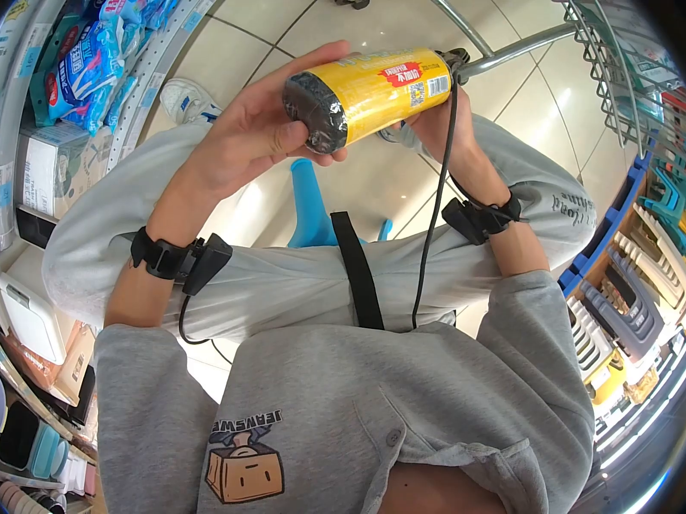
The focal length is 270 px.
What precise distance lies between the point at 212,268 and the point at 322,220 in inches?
11.53

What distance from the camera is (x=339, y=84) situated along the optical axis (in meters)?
0.13

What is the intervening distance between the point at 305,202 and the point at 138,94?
0.45 meters

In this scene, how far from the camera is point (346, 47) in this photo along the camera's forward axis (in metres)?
0.13

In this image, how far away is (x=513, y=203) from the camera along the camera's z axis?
10.11 inches

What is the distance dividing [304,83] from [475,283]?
1.166ft

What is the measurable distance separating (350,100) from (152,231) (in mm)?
192

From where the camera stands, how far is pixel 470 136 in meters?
0.22

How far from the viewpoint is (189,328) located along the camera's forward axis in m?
0.29

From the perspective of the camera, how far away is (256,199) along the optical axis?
684 millimetres

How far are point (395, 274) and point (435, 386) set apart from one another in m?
0.18

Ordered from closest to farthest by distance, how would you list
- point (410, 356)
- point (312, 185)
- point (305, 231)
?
point (410, 356)
point (305, 231)
point (312, 185)

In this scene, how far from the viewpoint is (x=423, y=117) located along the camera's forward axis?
25.4 centimetres

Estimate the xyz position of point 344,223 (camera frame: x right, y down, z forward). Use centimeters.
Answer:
(0.3, -5.6, 44.6)

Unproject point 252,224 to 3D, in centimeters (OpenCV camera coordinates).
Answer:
(-25.6, -9.3, 71.5)

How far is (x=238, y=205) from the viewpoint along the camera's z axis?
681 millimetres

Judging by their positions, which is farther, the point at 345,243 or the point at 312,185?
the point at 312,185

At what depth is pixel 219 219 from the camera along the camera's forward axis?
0.68 metres

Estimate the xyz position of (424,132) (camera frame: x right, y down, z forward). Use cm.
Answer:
(9.2, -13.6, 25.8)

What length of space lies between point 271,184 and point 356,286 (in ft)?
1.46

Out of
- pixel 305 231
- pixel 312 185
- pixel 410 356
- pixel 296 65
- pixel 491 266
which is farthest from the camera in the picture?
pixel 312 185

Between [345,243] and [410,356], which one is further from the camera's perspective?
[345,243]
